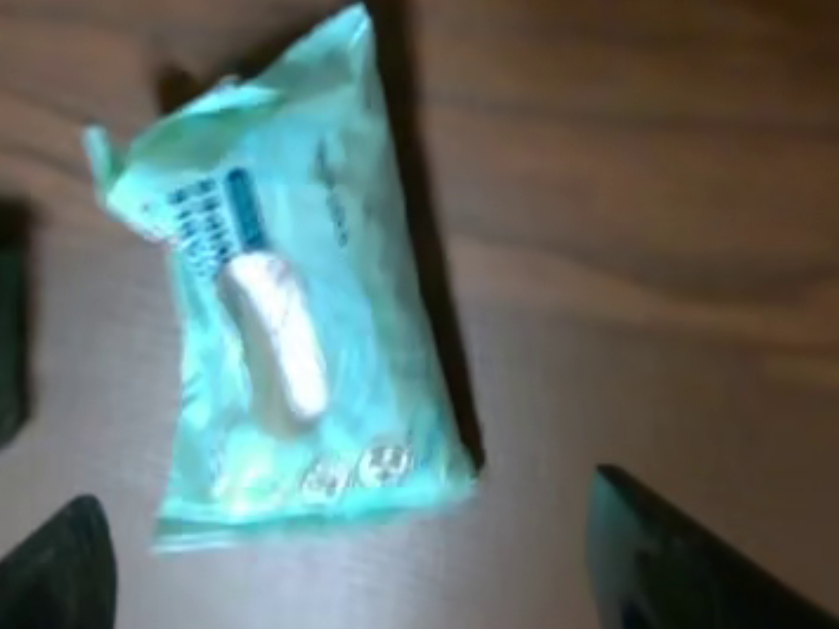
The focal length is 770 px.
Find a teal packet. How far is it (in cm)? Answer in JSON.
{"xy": [256, 183], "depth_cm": 15.7}
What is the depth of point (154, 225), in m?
0.159
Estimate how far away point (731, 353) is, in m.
0.182
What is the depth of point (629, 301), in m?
0.183
